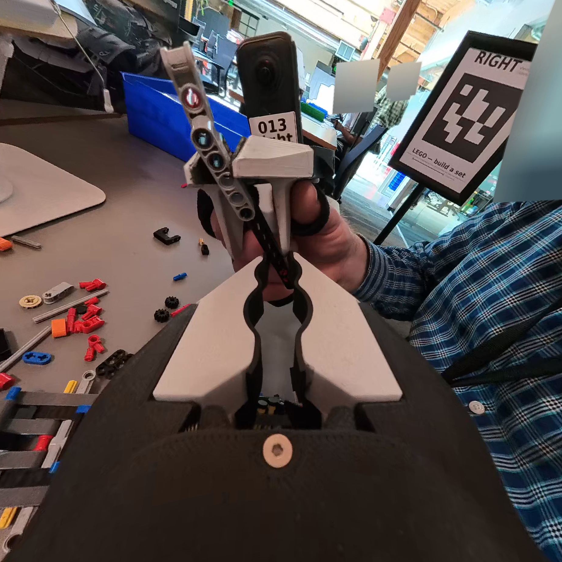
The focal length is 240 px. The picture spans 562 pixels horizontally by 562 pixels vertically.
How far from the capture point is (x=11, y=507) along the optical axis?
0.122m

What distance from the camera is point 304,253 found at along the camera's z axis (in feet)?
0.707

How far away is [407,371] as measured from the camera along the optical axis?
0.069 m

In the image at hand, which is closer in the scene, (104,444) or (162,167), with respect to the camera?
(104,444)

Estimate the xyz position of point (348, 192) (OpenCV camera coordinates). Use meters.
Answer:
(1.092, -1.434, 3.992)

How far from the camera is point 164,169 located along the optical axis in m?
0.468

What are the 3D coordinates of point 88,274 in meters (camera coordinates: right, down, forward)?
(-0.192, -0.006, 0.242)

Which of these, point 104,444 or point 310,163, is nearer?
point 104,444

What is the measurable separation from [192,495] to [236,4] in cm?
728.9

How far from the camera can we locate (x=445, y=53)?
396.7 cm

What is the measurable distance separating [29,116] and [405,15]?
4.254 metres

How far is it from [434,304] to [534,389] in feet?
0.493

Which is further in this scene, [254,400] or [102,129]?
[102,129]

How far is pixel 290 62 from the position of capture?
0.181m

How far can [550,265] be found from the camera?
21.2cm

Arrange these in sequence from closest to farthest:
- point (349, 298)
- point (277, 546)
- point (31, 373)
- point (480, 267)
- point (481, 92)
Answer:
point (277, 546) < point (349, 298) < point (31, 373) < point (480, 267) < point (481, 92)

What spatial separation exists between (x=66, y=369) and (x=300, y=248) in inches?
7.90

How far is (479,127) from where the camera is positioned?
0.599 metres

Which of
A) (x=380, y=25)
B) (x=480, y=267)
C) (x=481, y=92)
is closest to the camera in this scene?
(x=480, y=267)

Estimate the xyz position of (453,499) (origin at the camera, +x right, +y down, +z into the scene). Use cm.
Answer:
(3.0, 3.8, 4.3)

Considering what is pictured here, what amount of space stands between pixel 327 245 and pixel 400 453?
0.568ft

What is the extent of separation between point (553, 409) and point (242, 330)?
22.5cm

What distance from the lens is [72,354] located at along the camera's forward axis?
18.7 cm
